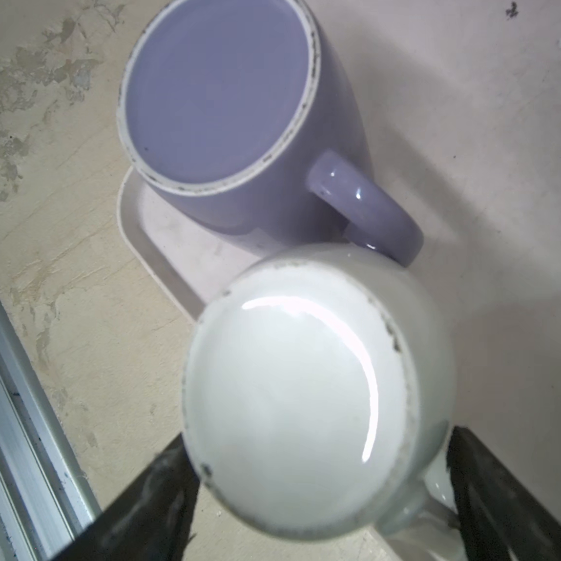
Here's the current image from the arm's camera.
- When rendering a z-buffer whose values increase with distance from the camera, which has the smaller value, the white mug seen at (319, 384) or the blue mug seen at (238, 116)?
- the white mug
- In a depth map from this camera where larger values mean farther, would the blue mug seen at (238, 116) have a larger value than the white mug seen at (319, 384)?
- yes
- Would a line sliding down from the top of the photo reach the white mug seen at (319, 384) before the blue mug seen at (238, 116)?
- no
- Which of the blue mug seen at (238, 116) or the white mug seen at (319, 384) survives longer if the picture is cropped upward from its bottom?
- the blue mug
